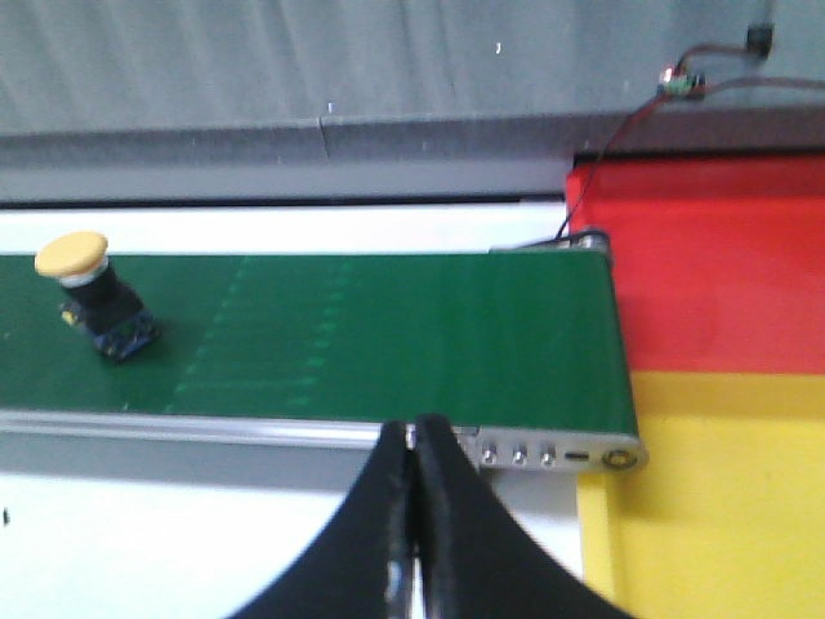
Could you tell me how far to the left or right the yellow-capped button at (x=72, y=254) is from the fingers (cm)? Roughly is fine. Around 19 cm to the left.
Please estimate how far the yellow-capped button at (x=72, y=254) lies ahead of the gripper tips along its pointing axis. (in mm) About 247 mm.
